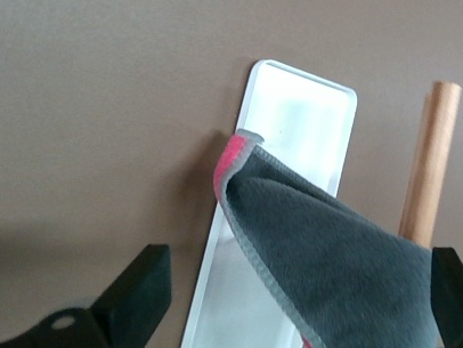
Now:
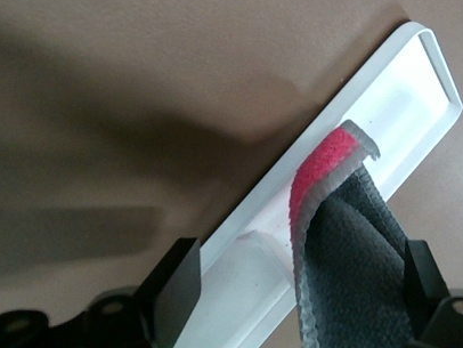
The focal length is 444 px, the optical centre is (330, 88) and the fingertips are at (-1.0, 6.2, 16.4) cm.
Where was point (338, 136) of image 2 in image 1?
[232, 140]
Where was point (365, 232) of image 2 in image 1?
[280, 190]
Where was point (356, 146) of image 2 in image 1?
[246, 141]
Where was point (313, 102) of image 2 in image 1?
[220, 135]
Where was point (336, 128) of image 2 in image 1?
[232, 138]
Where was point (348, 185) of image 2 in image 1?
[264, 169]
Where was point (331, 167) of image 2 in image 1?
[233, 159]
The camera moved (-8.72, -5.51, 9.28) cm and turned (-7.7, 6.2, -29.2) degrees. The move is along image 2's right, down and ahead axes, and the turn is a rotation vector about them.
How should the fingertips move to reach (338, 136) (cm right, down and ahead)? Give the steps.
In image 1: (232, 140)
Lens distortion: small
With the camera's turn undone = (232, 140) rotated by (7.7, -6.2, 29.2) degrees = (184, 15)
Parallax in x = 184 − 338 = -154 px
Pixels from centre = 184 − 330 = -146 px
Depth = (focal length × move right − pixels from centre × move ahead) ÷ parallax = (444 × (-8.72) − (-146) × 9.28) ÷ (-154) = (-3871.68 − (-1354.88)) ÷ (-154) = -2516.8 ÷ (-154) = 16.3 cm
Right of the camera = (x − centre x) × depth ÷ focal length = (338 − 330) × 16.3 ÷ 444 = 0.3 cm
Down from the camera = (y − centre y) × depth ÷ focal length = (136 − 88) × 16.3 ÷ 444 = 1.8 cm
From the fingertips = (right, down, depth) − fingertips = (0.3, 1.8, 16.3) − (-1.0, 6.2, 16.4) = (1.3, -4.4, -0.1) cm
Between the fingers? no
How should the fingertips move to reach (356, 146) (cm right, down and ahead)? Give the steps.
In image 1: (246, 141)
Lens distortion: small
With the camera's turn undone = (246, 141) rotated by (7.7, -6.2, 29.2) degrees = (196, 23)
Parallax in x = 196 − 356 = -160 px
Pixels from centre = 196 − 330 = -134 px
Depth = (focal length × move right − pixels from centre × move ahead) ÷ parallax = (444 × (-8.72) − (-134) × 9.28) ÷ (-160) = (-3871.68 − (-1243.52)) ÷ (-160) = -2628.16 ÷ (-160) = 16.4 cm
Right of the camera = (x − centre x) × depth ÷ focal length = (356 − 330) × 16.4 ÷ 444 = 1.0 cm
Down from the camera = (y − centre y) × depth ÷ focal length = (146 − 88) × 16.4 ÷ 444 = 2.1 cm
From the fingertips = (right, down, depth) − fingertips = (1.0, 2.1, 16.4) − (-1.0, 6.2, 16.4) = (2.0, -4.1, 0.0) cm
Between the fingers? no
